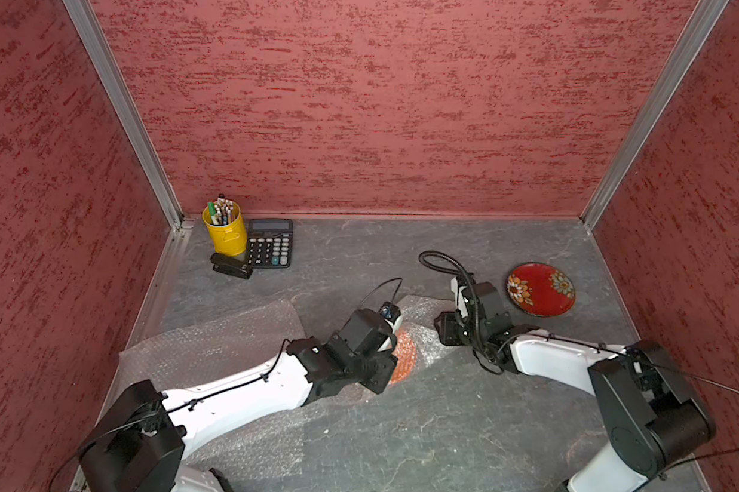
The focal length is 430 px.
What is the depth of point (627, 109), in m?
1.010
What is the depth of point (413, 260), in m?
1.142
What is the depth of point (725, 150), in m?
0.811
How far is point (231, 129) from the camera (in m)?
1.046
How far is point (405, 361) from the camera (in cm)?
92.8
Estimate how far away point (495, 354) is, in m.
0.704
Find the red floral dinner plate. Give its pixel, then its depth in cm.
(541, 290), 107.0 cm
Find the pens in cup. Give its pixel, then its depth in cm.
(221, 211), 101.1 cm
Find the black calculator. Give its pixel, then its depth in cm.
(269, 243), 114.1 cm
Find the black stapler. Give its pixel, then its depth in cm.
(235, 267), 108.3 cm
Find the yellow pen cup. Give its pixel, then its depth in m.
(228, 240), 1.086 m
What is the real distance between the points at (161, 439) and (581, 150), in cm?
110.3
